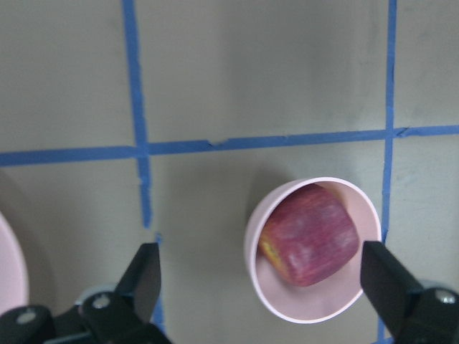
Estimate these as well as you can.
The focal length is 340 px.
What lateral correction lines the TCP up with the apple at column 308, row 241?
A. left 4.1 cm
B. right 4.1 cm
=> B
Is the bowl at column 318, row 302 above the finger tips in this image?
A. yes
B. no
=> B
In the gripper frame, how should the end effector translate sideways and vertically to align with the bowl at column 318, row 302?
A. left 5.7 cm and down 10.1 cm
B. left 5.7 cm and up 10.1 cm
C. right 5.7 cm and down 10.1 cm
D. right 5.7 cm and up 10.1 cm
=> C
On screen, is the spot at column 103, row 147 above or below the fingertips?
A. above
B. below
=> A
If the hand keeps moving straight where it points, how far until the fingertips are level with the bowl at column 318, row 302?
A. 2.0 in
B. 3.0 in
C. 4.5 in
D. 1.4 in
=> C
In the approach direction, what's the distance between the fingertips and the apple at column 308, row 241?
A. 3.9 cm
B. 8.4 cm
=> B
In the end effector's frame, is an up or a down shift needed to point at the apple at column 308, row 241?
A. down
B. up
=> A
